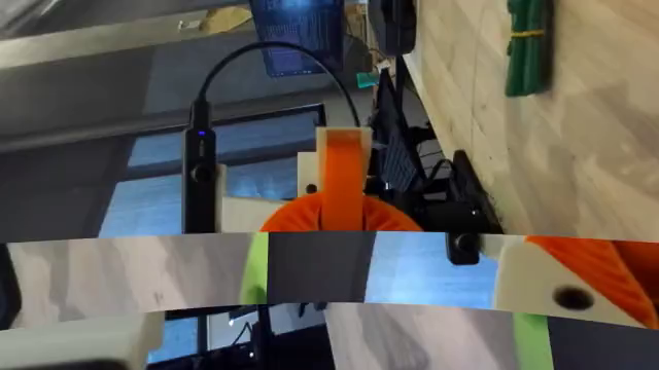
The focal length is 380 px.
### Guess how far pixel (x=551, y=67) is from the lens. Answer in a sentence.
Its depth is about 27.5 centimetres.

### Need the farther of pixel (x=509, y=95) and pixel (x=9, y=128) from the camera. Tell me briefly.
Pixel (x=9, y=128).

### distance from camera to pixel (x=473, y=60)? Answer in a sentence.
The camera is 42.5 centimetres from pixel (x=473, y=60).

